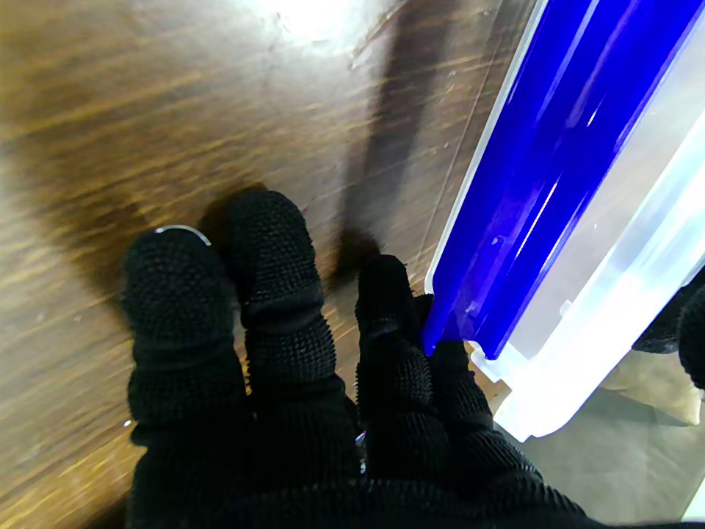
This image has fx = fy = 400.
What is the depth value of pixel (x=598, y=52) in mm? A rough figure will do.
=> The picture puts pixel (x=598, y=52) at a depth of 81 mm.
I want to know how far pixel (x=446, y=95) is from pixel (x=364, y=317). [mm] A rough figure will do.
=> The estimated distance from pixel (x=364, y=317) to pixel (x=446, y=95) is 70 mm.
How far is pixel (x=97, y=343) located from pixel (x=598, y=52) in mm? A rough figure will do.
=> The estimated distance from pixel (x=598, y=52) to pixel (x=97, y=343) is 125 mm.
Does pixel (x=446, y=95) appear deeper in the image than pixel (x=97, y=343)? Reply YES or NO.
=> YES
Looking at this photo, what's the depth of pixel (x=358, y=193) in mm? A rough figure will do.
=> Seen from the camera, pixel (x=358, y=193) lies at a depth of 115 mm.
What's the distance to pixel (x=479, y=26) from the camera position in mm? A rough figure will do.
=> Pixel (x=479, y=26) is at a depth of 105 mm.
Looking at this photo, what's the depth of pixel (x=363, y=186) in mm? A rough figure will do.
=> From the viewpoint of this photo, pixel (x=363, y=186) is 114 mm away.
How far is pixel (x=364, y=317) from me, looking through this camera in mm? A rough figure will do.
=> The camera's distance to pixel (x=364, y=317) comes out to 126 mm.
